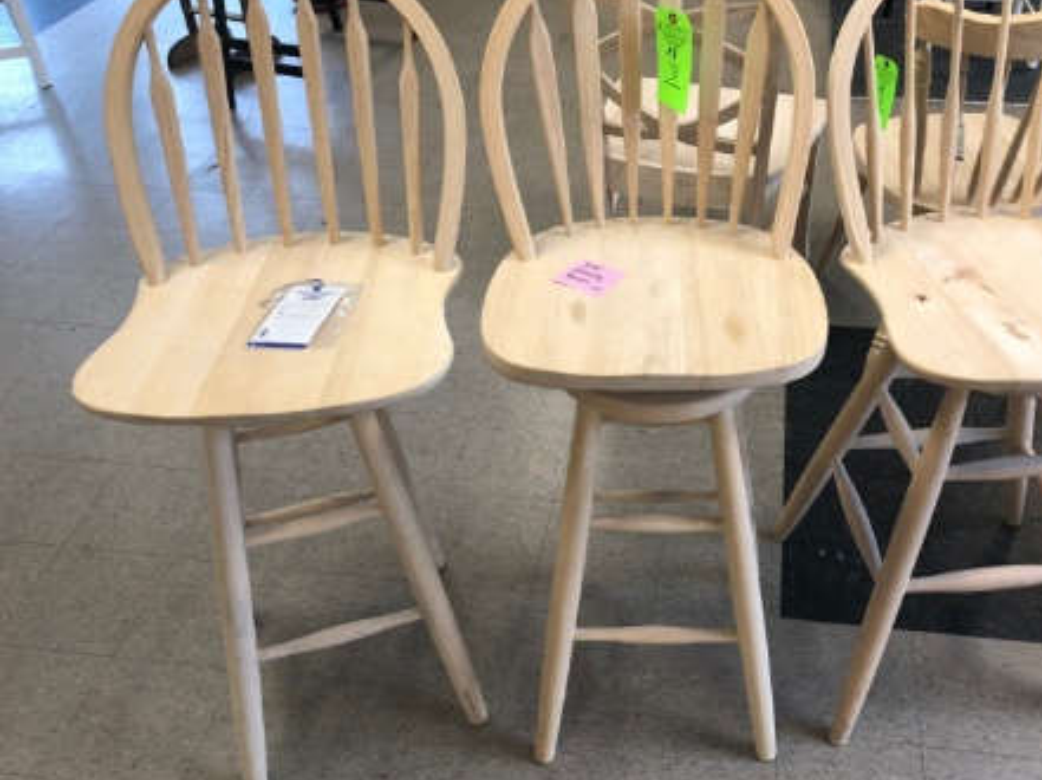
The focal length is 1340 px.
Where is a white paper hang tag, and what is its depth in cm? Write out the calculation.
Position in the image: (296, 315)
Endpoints: (249, 346), (346, 287)
Span in pixels = √((346 − 249)² + (346 − 287)²) = 114 px
Physical span ≈ 12.9 cm
Depth = focal length × physical span ÷ span in pixels = 1340 × 12.9 ÷ 114 = 151.6 cm
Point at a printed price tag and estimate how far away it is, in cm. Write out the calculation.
Position in the image: (674, 57)
Endpoints: (672, 10), (679, 112)
Span in pixels = √((679 − 672)² + (112 − 10)²) = 102 px
Physical span ≈ 12.0 cm
Depth = focal length × physical span ÷ span in pixels = 1340 × 12.0 ÷ 102 = 157.6 cm
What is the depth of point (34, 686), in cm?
177.1
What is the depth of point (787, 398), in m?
2.288
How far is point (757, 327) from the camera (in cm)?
148.4
